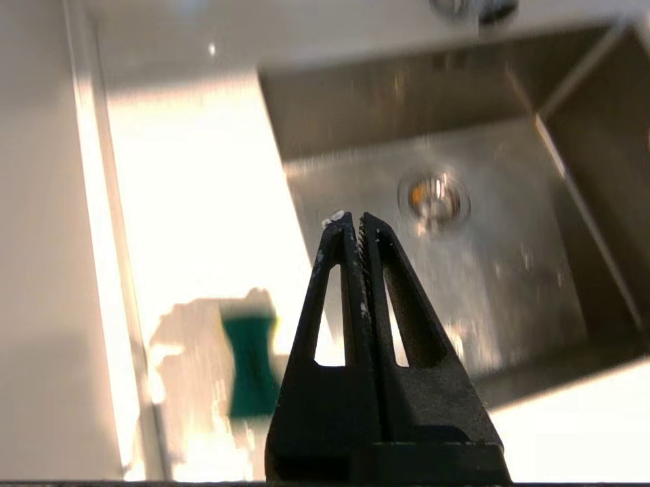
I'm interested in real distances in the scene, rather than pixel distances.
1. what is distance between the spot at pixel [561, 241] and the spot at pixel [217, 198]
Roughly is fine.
around 55 centimetres
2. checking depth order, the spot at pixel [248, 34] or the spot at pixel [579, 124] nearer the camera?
the spot at pixel [248, 34]
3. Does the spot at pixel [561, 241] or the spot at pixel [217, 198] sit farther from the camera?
the spot at pixel [561, 241]
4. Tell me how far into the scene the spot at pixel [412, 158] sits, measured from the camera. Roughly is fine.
around 74 centimetres
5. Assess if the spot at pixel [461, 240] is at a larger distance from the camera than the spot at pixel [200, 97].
yep
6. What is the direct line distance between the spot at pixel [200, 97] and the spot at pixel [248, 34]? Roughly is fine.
around 11 centimetres
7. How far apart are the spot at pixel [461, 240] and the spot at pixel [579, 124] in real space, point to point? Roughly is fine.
around 27 centimetres
